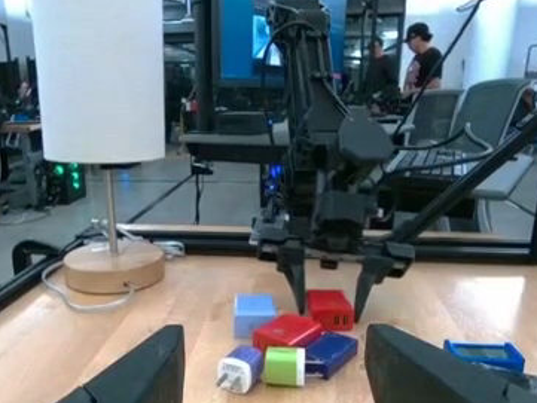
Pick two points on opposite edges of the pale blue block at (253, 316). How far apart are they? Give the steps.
True size ≈ 4.3 cm
Endpoints: (234, 316), (275, 316)
Apparent size = 275 − 234 = 41 px
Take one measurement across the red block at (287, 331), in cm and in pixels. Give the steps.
True size ≈ 6.9 cm
Endpoints: (252, 334), (322, 329)
Apparent size = √((322 − 252)² + (334 − 329)²) = 70 px
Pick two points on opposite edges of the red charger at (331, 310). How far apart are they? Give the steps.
True size ≈ 4.9 cm
Endpoints: (308, 310), (353, 310)
Apparent size = 353 − 308 = 45 px
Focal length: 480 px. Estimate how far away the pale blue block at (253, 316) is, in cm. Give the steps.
Depth = focal length × true size ÷ apparent size = 480 × 4.3 ÷ 41 = 50.3 cm
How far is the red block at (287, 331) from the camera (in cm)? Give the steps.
Depth = focal length × true size ÷ apparent size = 480 × 6.9 ÷ 70 = 47.3 cm
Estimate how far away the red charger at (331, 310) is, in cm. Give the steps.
Depth = focal length × true size ÷ apparent size = 480 × 4.9 ÷ 45 = 52.3 cm
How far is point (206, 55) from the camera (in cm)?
117.8
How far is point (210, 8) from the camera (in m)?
1.119
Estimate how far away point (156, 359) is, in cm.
8.7
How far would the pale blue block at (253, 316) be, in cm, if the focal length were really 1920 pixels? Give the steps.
Depth = focal length × true size ÷ apparent size = 1920 × 4.3 ÷ 41 = 201.4 cm
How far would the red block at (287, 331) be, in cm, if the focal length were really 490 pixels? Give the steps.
Depth = focal length × true size ÷ apparent size = 490 × 6.9 ÷ 70 = 48.3 cm
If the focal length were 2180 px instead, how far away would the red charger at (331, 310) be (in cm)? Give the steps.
Depth = focal length × true size ÷ apparent size = 2180 × 4.9 ÷ 45 = 237.4 cm
